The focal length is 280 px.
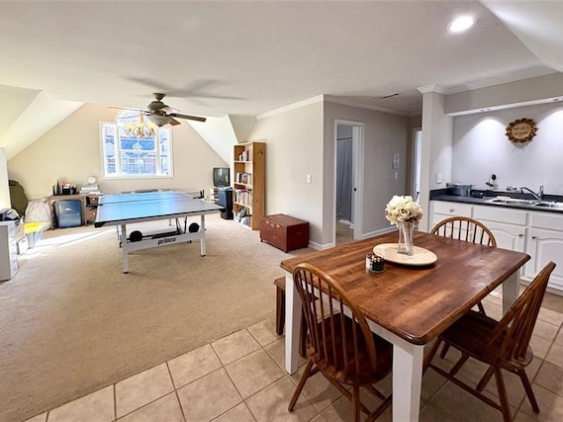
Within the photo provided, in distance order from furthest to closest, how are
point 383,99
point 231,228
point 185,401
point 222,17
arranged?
point 231,228
point 383,99
point 222,17
point 185,401

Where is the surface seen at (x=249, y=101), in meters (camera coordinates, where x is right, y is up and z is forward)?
(-0.49, 1.68, 4.33)

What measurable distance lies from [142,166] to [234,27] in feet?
19.3

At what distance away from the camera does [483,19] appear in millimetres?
1905

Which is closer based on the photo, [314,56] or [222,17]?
[222,17]

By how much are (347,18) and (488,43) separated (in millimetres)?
1292

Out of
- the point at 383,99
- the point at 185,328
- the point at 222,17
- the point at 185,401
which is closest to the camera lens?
the point at 185,401

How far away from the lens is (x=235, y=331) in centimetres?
225

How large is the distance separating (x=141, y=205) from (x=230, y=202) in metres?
2.65

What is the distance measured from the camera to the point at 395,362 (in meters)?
1.13

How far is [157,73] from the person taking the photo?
10.0 feet

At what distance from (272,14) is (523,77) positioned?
2795 mm

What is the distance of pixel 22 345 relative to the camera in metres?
2.09

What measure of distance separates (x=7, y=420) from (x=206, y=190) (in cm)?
657

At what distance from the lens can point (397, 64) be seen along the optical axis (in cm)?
273

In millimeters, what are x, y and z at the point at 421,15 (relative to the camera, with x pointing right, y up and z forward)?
(908, 1275, 1845)

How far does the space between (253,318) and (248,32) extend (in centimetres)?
228

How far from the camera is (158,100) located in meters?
3.97

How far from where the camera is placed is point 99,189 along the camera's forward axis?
6.43m

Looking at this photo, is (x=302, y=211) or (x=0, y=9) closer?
(x=0, y=9)

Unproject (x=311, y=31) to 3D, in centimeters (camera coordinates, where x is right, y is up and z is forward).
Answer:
(22, 132, 208)

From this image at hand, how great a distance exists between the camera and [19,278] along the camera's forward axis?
3.26 m

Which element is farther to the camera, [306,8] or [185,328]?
[185,328]
